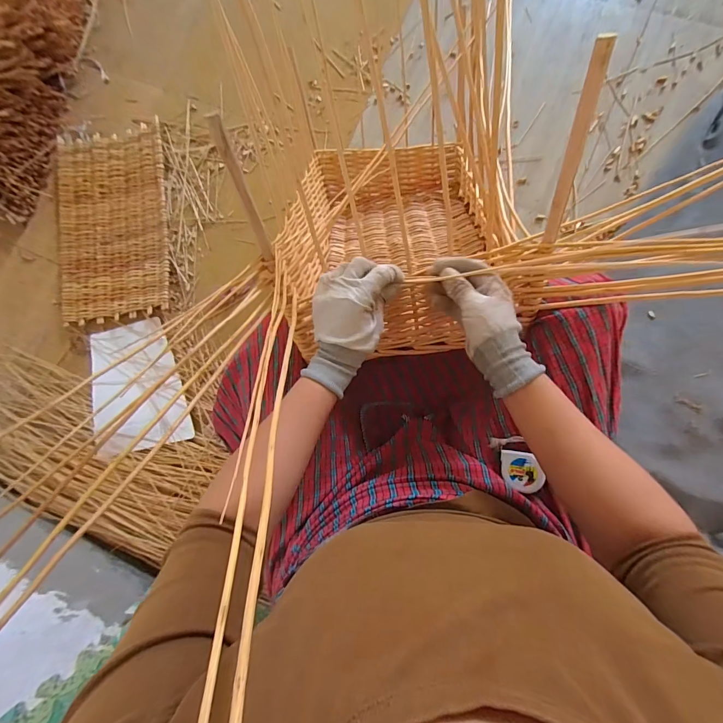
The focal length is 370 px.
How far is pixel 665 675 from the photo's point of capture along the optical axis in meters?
0.179

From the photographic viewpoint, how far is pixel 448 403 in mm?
621

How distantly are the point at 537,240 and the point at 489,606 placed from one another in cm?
39.7

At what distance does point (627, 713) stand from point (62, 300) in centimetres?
131.8

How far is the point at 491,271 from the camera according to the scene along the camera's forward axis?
422 millimetres

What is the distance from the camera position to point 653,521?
32.0 centimetres

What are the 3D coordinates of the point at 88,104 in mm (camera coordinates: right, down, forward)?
(-800, -752, 1071)

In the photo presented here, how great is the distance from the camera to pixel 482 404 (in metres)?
0.552

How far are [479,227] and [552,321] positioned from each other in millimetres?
317

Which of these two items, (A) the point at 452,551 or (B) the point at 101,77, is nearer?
(A) the point at 452,551

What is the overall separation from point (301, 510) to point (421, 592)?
0.309m

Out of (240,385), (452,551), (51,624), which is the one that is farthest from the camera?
(51,624)

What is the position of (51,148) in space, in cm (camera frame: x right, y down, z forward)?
(-88.8, -61.0, 104.6)

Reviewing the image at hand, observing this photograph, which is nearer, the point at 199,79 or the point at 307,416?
the point at 307,416

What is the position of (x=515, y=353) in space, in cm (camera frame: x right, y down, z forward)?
(16.3, -0.9, 38.6)

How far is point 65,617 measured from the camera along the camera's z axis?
26.49 inches

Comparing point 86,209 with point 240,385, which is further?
point 86,209

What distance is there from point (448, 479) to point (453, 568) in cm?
23.0

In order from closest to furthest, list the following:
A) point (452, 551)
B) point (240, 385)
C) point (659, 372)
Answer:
point (452, 551) → point (240, 385) → point (659, 372)

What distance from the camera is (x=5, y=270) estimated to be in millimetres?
1033

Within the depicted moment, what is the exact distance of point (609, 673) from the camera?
179 millimetres

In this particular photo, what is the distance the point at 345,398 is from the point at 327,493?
15.5 cm

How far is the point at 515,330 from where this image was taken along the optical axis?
39.6cm
